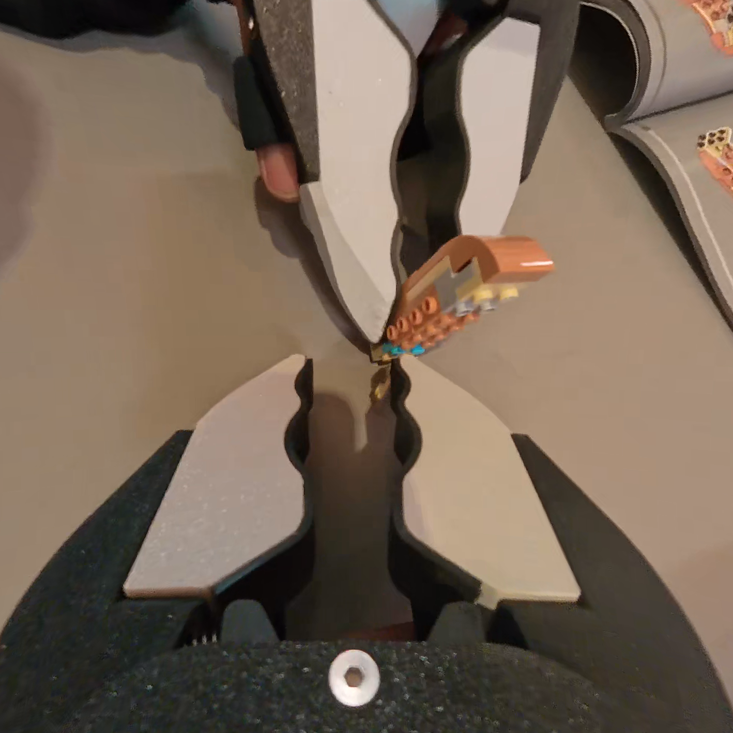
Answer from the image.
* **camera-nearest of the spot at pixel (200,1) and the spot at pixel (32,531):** The spot at pixel (32,531)
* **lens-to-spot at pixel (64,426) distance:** 6.0 inches
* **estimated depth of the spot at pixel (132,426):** 6.0 inches
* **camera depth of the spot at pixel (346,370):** 6.4 inches
